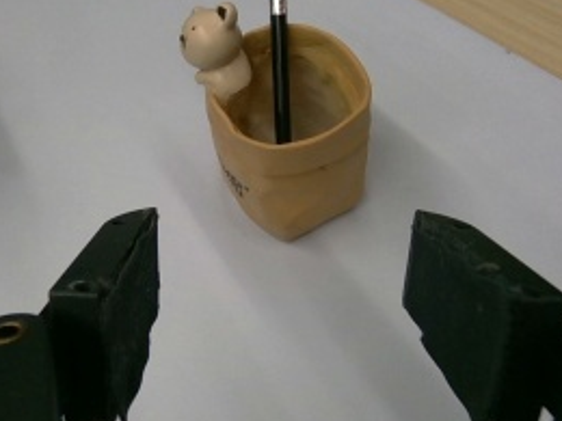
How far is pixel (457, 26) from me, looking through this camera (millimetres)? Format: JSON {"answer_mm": 321}
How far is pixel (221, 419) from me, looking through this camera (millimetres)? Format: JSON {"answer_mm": 202}
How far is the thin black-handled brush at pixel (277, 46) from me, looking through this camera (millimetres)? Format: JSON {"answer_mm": 211}
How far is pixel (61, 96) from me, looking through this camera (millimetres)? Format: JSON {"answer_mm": 334}
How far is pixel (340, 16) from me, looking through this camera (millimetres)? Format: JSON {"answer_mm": 342}
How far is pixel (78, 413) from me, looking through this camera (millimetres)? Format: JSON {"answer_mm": 71}
